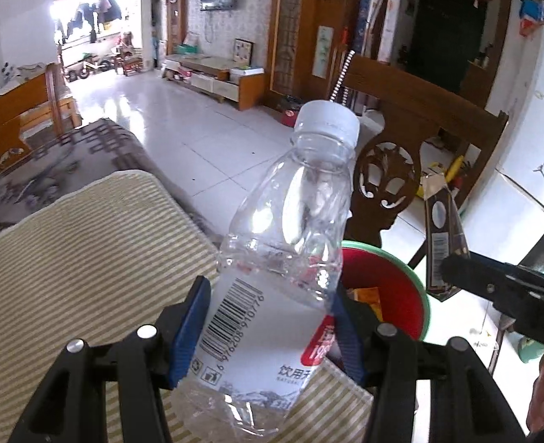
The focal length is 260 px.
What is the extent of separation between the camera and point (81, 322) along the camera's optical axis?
0.210 metres

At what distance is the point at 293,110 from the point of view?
210.3 cm

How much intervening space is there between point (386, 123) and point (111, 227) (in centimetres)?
56.2

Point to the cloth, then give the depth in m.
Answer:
[73,271], 0.250 m

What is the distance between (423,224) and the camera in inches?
59.24

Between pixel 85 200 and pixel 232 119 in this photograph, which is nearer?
pixel 85 200

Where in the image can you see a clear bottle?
(287, 246)

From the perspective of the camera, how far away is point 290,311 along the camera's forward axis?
0.321ft

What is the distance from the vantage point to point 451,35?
2.058m

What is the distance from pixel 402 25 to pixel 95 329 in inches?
148.26

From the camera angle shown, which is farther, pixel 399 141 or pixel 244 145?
pixel 244 145

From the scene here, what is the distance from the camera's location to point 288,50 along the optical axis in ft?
6.613

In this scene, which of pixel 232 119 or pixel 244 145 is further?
pixel 232 119

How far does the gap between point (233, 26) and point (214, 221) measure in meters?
2.493

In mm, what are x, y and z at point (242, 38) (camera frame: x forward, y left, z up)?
(2368, 322, 2069)

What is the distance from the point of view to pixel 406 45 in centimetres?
254.0

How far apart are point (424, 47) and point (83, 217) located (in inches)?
156.42

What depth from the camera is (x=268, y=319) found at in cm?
9.8

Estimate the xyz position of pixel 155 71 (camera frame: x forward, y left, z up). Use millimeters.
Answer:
(3708, 2091, 2686)
